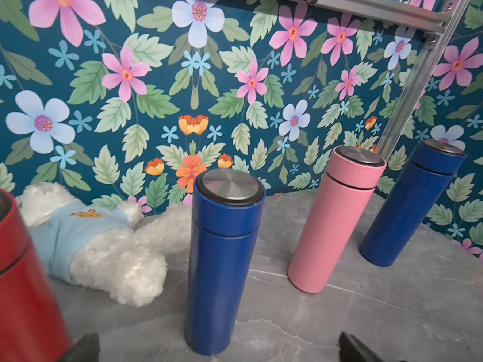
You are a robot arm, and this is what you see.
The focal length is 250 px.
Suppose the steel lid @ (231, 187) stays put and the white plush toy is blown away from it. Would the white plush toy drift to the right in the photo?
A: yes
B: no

B

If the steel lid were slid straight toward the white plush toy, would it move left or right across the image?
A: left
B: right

A

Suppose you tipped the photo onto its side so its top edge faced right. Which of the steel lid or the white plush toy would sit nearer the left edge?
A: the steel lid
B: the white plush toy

B

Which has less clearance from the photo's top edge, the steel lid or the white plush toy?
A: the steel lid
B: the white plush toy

A

